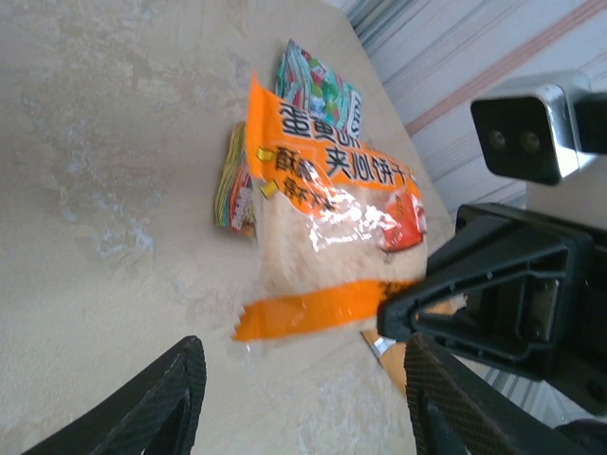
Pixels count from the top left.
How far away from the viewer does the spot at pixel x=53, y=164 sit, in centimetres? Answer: 26.4 cm.
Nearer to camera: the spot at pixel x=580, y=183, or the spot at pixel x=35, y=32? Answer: The spot at pixel x=580, y=183.
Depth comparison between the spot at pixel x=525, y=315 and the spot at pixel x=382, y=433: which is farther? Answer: The spot at pixel x=382, y=433.
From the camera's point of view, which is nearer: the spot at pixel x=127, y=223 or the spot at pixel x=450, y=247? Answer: The spot at pixel x=450, y=247.
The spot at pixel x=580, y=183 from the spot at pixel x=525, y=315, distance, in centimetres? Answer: 6.0 cm.
